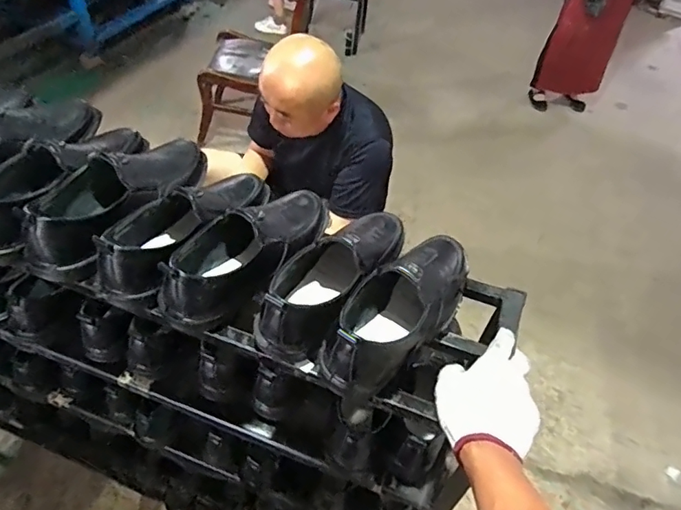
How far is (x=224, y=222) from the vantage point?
0.615 metres

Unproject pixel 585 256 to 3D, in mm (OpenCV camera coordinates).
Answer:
(1041, 7, 2056)

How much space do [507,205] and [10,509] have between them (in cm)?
217.6

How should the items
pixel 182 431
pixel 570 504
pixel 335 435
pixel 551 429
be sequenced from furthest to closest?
pixel 551 429 → pixel 570 504 → pixel 182 431 → pixel 335 435

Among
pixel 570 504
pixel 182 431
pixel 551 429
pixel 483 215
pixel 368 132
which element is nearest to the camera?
pixel 182 431

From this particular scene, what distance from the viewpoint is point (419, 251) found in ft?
2.077

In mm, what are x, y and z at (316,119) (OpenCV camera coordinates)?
(-58, -321, 1146)

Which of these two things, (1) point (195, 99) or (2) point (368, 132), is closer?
(2) point (368, 132)

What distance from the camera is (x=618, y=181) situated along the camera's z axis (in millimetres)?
2524

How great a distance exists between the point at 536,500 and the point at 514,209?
204.6 centimetres

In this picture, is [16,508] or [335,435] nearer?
[335,435]

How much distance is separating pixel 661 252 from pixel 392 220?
6.390ft

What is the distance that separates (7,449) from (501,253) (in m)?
1.933

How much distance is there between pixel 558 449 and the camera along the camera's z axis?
1.578 metres

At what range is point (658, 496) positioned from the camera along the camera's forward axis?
60.04 inches

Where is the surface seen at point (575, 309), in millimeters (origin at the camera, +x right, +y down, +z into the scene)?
(965, 225, 1983)

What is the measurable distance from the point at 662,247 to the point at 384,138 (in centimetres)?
162.5

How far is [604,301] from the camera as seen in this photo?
77.06 inches

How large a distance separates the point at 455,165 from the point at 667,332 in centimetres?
121.3

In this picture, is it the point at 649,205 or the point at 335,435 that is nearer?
the point at 335,435

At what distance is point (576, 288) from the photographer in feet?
6.606

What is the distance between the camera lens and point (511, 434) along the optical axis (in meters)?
0.500

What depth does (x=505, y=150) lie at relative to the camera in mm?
2702
